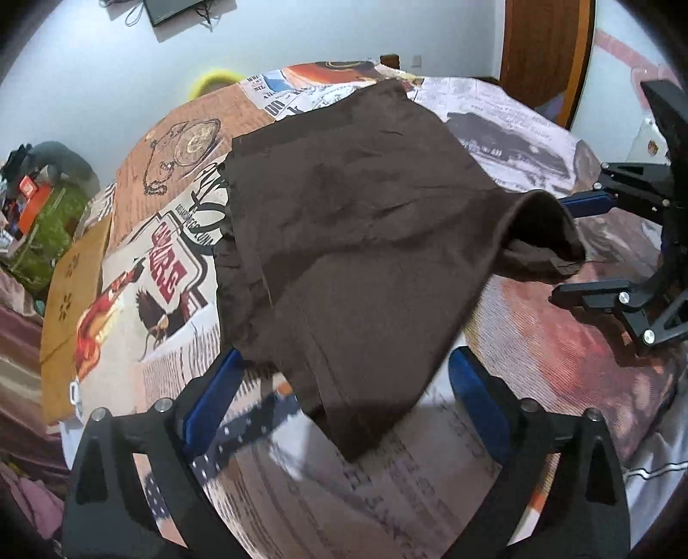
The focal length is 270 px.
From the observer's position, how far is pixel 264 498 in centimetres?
10.5

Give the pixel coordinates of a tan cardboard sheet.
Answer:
(73, 310)

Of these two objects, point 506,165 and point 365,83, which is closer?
point 506,165

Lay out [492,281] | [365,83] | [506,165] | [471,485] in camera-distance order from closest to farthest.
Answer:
[471,485] < [492,281] < [506,165] < [365,83]

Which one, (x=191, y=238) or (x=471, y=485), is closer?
(x=471, y=485)

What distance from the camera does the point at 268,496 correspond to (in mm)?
105

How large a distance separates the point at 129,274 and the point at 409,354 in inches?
15.68

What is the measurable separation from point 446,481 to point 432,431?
0.092 feet

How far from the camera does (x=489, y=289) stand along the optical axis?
0.141m

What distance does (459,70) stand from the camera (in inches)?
56.27

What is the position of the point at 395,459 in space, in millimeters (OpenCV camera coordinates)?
(24, 87, 102)

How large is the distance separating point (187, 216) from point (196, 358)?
0.961 feet

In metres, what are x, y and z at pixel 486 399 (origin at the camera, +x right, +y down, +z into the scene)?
(0.048, 0.041, 0.073)

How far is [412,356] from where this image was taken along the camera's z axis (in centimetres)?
12.3

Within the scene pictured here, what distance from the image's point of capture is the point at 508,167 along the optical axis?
0.238 m

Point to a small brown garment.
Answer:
(365, 223)

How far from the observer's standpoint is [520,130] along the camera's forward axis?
27.0cm

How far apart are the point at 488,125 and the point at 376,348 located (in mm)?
342

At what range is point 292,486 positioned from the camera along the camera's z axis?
0.106m
